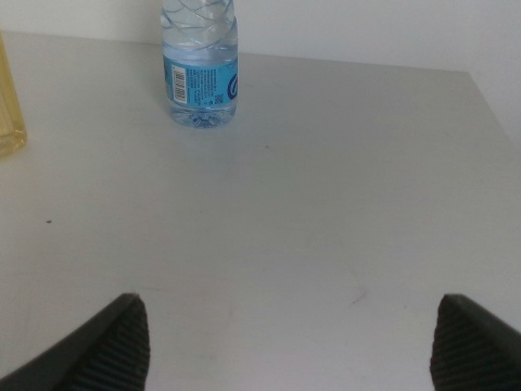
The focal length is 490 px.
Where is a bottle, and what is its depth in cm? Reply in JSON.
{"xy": [199, 21], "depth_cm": 40.4}
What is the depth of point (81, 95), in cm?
50.5
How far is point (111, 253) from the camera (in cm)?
31.8
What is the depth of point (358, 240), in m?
0.345
